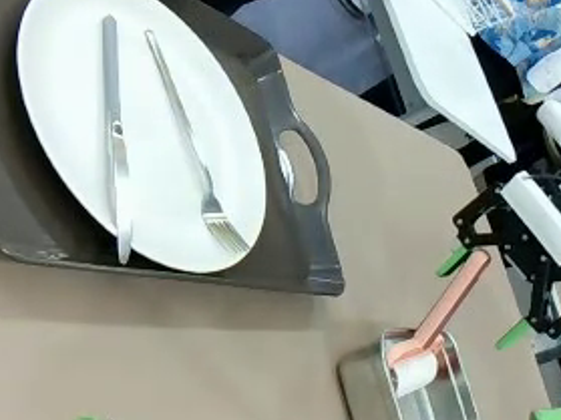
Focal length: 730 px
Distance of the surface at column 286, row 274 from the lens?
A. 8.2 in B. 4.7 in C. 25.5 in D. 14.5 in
C
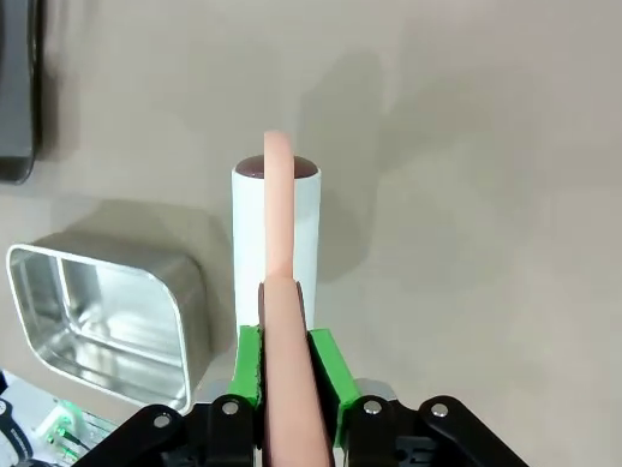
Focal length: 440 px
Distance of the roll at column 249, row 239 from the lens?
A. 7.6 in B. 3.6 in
A
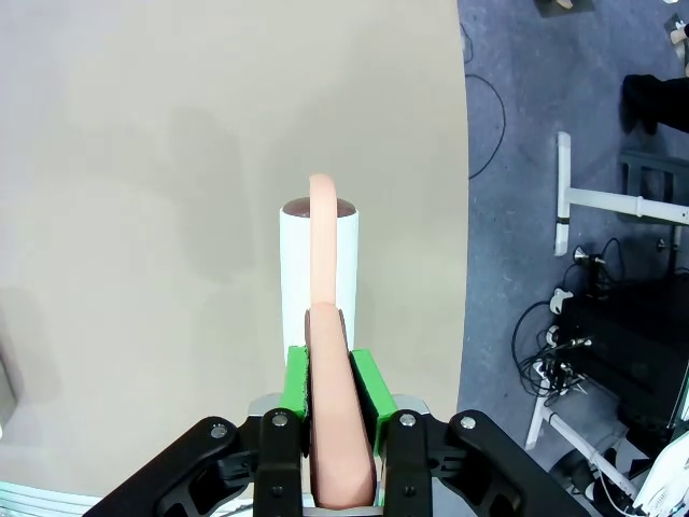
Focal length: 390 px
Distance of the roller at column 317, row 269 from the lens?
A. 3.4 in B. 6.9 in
B
